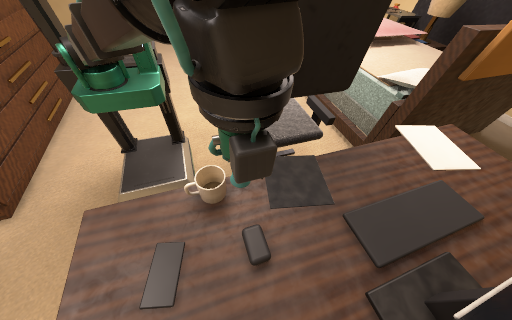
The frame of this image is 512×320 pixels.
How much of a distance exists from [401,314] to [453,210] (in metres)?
0.417

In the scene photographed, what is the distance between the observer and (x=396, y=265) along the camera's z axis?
19.70 inches

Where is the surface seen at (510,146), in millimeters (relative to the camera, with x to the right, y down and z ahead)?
(2946, -156, 2103)

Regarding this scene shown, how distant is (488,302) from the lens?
0.959 ft

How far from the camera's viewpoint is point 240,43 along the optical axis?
0.082 meters

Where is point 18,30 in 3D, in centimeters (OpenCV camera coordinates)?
(-206.2, -112.4, 157.7)

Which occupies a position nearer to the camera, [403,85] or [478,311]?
[478,311]

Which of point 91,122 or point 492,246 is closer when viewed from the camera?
point 492,246

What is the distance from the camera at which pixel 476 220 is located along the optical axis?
1.927 ft

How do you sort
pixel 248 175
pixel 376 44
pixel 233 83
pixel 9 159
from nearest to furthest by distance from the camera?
pixel 233 83 → pixel 248 175 → pixel 9 159 → pixel 376 44

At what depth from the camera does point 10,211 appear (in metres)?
1.229

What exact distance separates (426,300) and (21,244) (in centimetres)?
200.5

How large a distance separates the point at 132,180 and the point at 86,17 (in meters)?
1.131

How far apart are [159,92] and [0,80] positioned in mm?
1510

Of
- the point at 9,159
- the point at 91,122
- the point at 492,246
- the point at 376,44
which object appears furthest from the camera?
the point at 376,44

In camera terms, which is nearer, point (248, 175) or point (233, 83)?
point (233, 83)

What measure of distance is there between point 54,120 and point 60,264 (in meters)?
1.441

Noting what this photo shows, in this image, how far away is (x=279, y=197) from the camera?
0.607 m

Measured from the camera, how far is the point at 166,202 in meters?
0.573

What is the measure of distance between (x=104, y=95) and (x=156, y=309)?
0.832m

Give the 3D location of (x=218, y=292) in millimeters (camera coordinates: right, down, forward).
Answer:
(-90, 317, 435)

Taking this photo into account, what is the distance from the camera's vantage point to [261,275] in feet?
1.521

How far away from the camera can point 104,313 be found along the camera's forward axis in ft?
1.305
